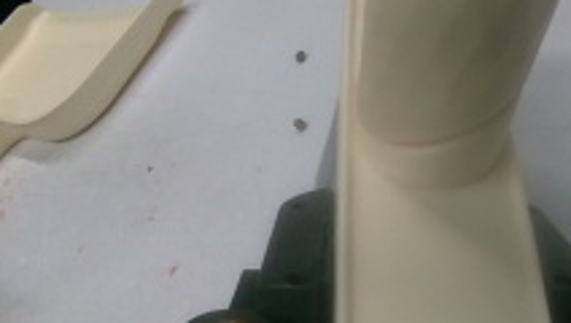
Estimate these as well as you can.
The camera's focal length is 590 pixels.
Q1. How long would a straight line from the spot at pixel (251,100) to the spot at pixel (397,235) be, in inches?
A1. 6.8in.

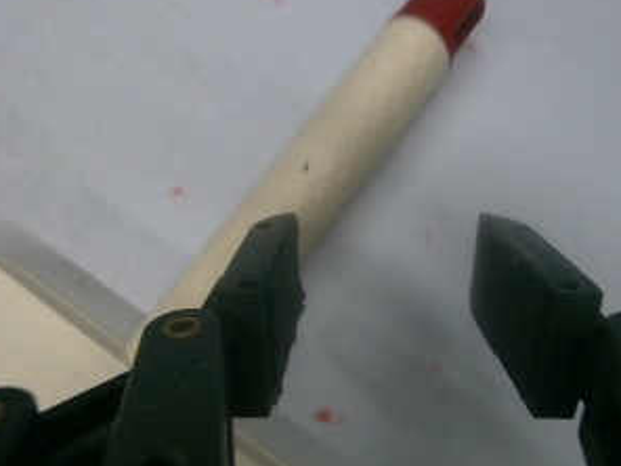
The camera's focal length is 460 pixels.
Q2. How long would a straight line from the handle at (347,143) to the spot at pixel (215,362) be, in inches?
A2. 3.2in.

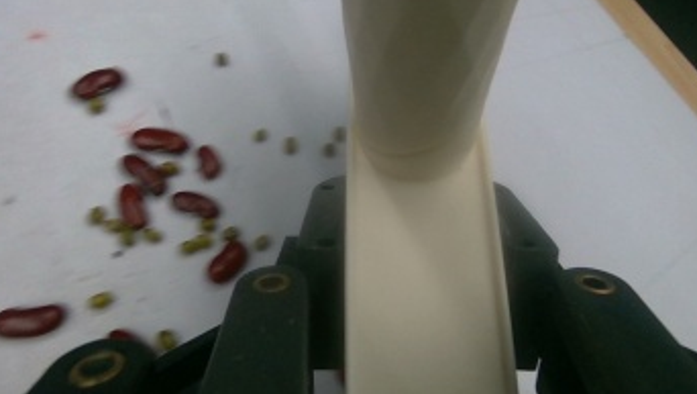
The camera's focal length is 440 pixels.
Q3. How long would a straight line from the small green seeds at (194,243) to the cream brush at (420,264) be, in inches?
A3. 3.0in.

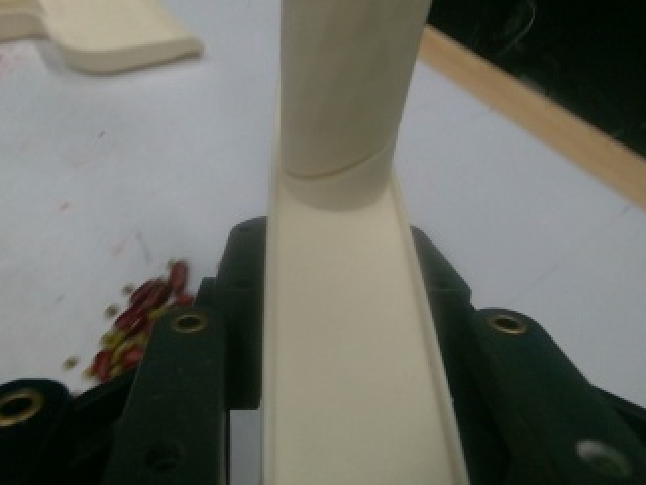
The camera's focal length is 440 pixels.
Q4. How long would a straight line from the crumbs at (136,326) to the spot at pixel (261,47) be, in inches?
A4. 10.5in.

